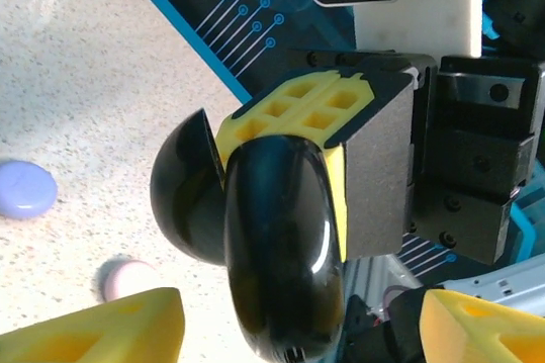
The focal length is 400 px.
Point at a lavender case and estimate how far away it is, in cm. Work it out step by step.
Pixel: (18, 189)
Endpoints: (11, 219), (19, 159)
Span in pixels = √((19 - 11)² + (219 - 159)²) = 61 px
Actual span ≈ 4.8 cm
Distance from the camera = focal length · actual span / span in pixels = 400 · 4.8 / 61 = 31.5 cm
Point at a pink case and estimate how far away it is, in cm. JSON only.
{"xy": [124, 277], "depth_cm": 32.1}
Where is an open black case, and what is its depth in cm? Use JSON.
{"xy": [276, 247], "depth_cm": 6.1}
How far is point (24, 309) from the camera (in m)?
0.273
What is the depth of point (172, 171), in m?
0.079
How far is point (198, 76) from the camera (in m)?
0.627
